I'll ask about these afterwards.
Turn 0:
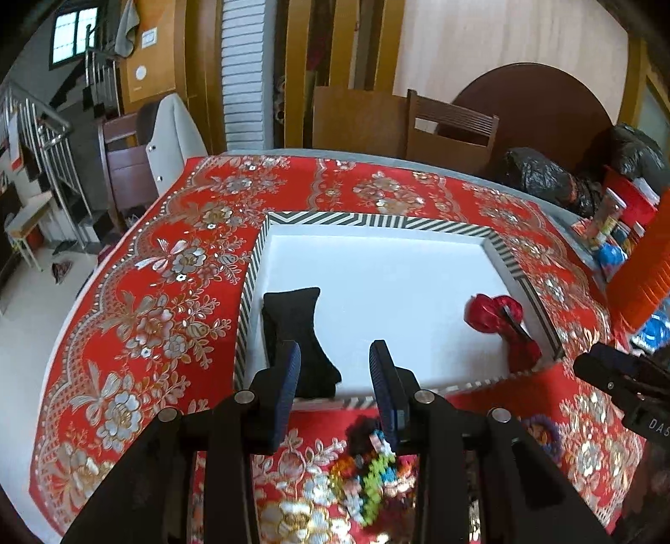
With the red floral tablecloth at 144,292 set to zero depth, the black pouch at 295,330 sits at -5.2 centimeters.
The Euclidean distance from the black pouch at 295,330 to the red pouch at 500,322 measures 22.1 centimeters.
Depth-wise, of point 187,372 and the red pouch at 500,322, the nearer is point 187,372.
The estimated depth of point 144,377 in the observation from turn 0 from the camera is 18.5 centimeters.
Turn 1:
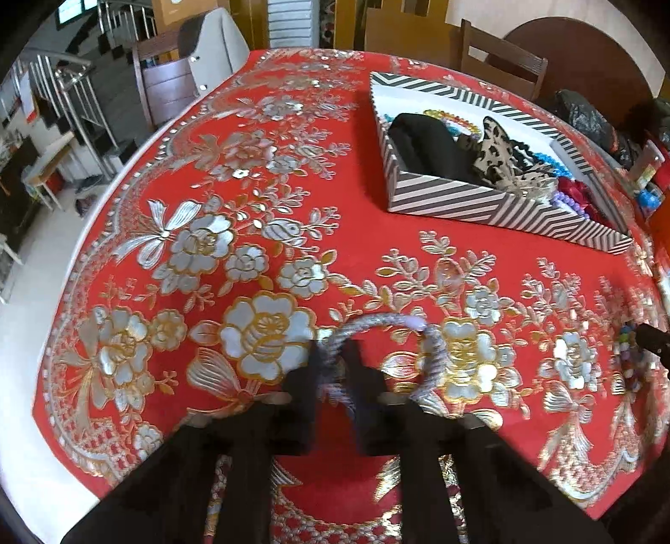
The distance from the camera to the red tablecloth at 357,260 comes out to 15.7 centimeters.
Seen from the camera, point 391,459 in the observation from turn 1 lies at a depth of 10.0 centimeters.
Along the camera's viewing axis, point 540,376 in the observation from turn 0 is 21.1 centimeters out.
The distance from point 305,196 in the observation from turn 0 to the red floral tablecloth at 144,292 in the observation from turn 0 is 28.6 centimeters.
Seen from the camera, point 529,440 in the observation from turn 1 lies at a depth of 9.9 centimeters.
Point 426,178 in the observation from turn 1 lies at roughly 14.3 centimeters from the camera.
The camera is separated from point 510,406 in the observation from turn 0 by 19.1 centimeters.
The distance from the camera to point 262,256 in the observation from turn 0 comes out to 28.3 centimeters.
